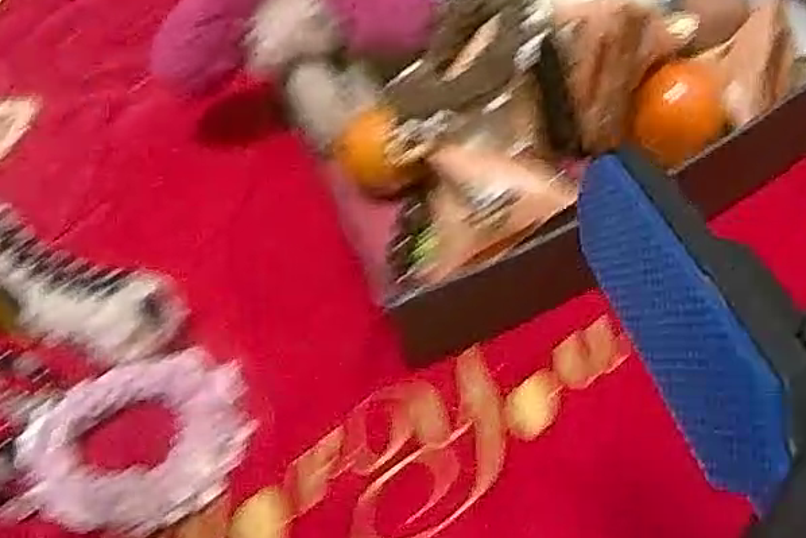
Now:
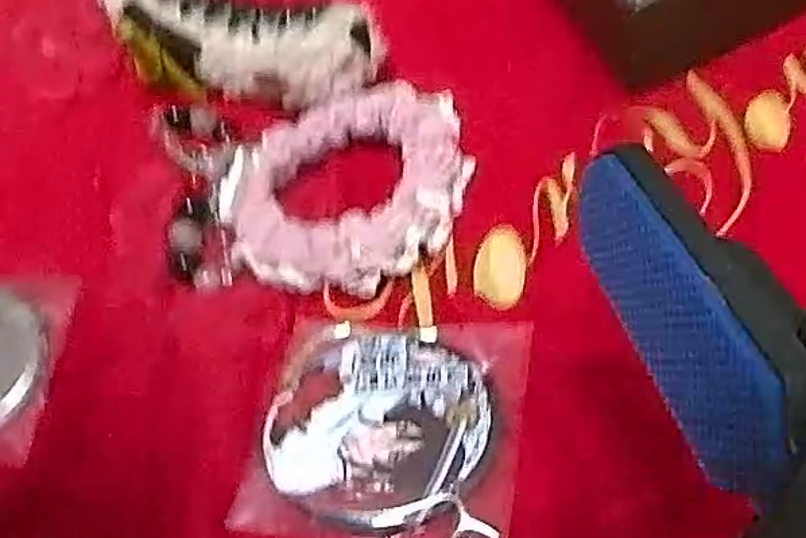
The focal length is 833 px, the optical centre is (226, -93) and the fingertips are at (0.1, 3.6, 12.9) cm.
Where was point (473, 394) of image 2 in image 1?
out of view
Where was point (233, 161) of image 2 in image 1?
[39, 410]
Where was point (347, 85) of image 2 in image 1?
[137, 354]
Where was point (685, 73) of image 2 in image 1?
[464, 350]
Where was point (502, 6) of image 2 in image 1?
[302, 272]
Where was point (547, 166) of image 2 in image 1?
[314, 437]
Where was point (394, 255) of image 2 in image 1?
[164, 509]
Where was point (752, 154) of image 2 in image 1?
[507, 441]
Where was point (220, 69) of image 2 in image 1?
[36, 325]
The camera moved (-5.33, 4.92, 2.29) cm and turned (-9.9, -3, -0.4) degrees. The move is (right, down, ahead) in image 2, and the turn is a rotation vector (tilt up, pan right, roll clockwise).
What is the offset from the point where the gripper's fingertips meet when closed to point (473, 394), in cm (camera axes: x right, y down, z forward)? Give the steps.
Match in image 1: out of view, so can't triangulate
Depth by eye ≈ 16.6 cm
Right of the camera ≈ 5.8 cm
Down from the camera ≈ 11.5 cm
Offset = (right, down, depth) - fingertips = (5.8, 11.5, 16.6) - (0.1, 3.6, 12.9) = (5.7, 7.9, 3.7) cm
If I closed now, would that point be between the fingertips? no
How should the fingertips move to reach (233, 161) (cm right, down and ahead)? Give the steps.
Match in image 1: (39, 410)
Lens distortion: too large to triangulate
Depth by eye ≈ 24.0 cm
Right of the camera ≈ 0.2 cm
Down from the camera ≈ 7.6 cm
Offset = (right, down, depth) - fingertips = (0.2, 7.6, 24.0) - (0.1, 3.6, 12.9) = (0.1, 4.0, 11.1) cm
If I closed now, would that point be between the fingertips? no
